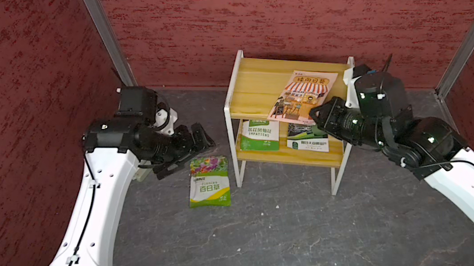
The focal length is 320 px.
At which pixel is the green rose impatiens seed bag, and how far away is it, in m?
(256, 135), 0.892 m
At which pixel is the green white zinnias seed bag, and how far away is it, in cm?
(210, 181), 97.3 cm
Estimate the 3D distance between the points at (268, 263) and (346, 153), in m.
0.351
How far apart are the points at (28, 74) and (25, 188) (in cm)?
26.0
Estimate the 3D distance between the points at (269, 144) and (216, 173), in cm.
22.9
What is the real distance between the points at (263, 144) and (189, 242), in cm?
33.0
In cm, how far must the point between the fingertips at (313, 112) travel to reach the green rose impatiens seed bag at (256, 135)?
25.1
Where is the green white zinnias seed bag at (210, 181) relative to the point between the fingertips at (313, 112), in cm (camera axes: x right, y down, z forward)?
-27.4, 20.2, 28.7
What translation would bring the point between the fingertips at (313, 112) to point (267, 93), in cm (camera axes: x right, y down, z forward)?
-10.0, -4.8, 7.9
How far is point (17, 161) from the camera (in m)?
0.707
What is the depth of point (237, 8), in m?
1.003
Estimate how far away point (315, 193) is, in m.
0.964
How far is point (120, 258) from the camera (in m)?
0.842
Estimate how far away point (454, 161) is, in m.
0.441
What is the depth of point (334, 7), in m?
1.002
